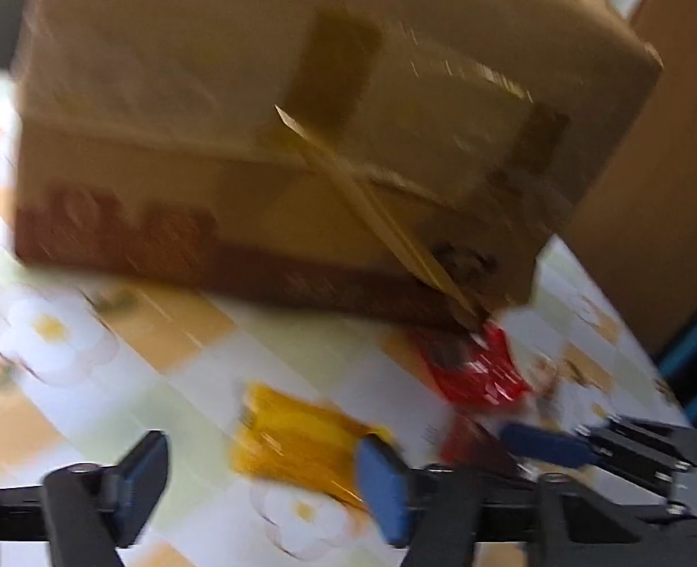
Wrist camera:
Q: distance between point (619, 220) and point (74, 361), in centimeters?
Answer:
65.0 centimetres.
Q: distance between point (70, 412) and point (443, 333), in centimeters?
Answer:
22.9 centimetres.
Q: distance between point (315, 431) and point (520, 21), in centimeters?
Answer:
19.7 centimetres.
Guess how far point (520, 21) is from the lens. In centimeters, please.
Answer:
19.8 centimetres.
I'm checking: point (70, 412) further than 8 centimetres from the camera? Write 1 for yes and 0 for no.
Answer:
1
Point (74, 361) — depth, in centimeters?
Answer:
20.5 centimetres.
I'm trying to figure out how much farther back point (619, 220) is than point (443, 333). Any idea, in centimeters?
Answer:
29.4 centimetres.
How far is point (315, 431) from me, looking through this camera, in centimeters?
Answer:
22.2 centimetres.
